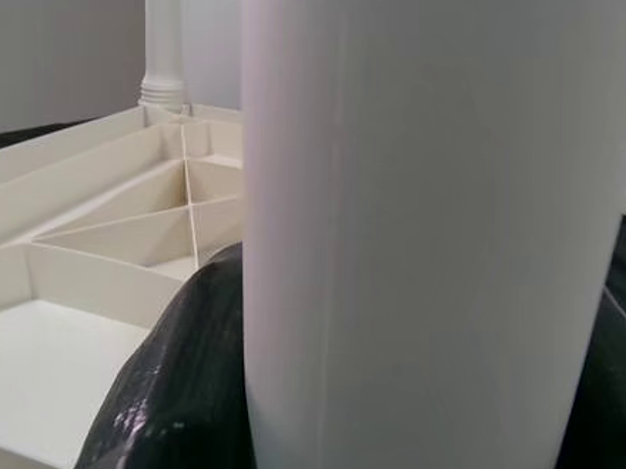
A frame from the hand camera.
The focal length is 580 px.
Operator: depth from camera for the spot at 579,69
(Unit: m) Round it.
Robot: 0.05 m
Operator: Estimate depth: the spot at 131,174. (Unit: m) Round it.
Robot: 0.48 m
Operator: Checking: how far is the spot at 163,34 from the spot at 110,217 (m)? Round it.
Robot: 0.26 m
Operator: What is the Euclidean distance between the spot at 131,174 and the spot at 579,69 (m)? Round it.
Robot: 0.47 m
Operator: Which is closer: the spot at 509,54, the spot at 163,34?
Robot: the spot at 509,54
